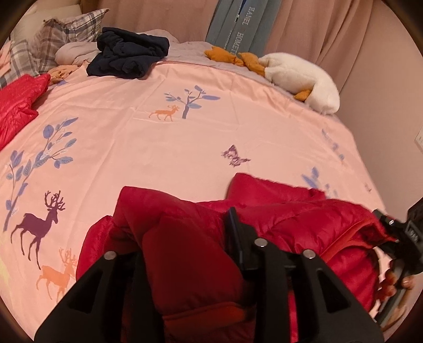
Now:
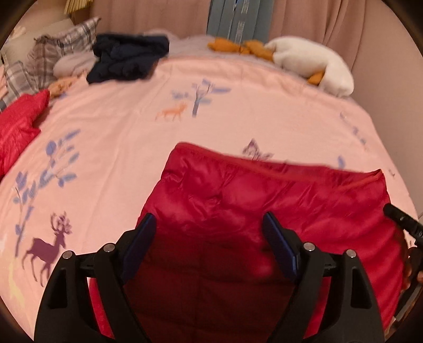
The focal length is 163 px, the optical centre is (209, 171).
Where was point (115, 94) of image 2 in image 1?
[113, 88]
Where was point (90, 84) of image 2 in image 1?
[89, 75]
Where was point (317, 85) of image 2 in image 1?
[303, 101]
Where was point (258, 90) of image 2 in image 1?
[246, 101]
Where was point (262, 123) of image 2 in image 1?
[244, 131]
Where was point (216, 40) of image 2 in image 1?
[213, 48]
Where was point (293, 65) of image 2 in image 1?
[282, 80]
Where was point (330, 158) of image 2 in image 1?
[305, 168]
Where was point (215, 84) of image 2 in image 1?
[206, 91]
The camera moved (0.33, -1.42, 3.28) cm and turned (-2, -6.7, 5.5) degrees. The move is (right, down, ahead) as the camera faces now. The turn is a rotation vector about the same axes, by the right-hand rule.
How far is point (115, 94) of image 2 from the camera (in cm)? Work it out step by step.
Same point in image 1: (113, 88)
Lens distortion: too large to triangulate
Estimated depth ≈ 36.8 cm
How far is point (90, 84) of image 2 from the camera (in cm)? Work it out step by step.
Same point in image 1: (89, 75)
Lens distortion: too large to triangulate
Estimated depth ≈ 40.9 cm
